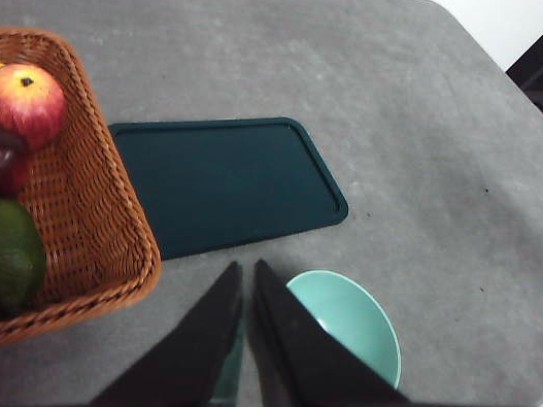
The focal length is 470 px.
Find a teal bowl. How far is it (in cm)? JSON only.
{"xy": [349, 321], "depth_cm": 44.6}
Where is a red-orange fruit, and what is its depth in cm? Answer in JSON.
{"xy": [23, 102], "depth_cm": 39.0}
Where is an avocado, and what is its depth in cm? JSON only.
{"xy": [2, 252], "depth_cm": 32.4}
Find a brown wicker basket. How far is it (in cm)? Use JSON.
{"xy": [115, 225], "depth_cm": 38.8}
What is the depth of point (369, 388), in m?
0.069
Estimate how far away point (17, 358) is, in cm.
34.2
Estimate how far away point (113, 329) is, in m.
0.381
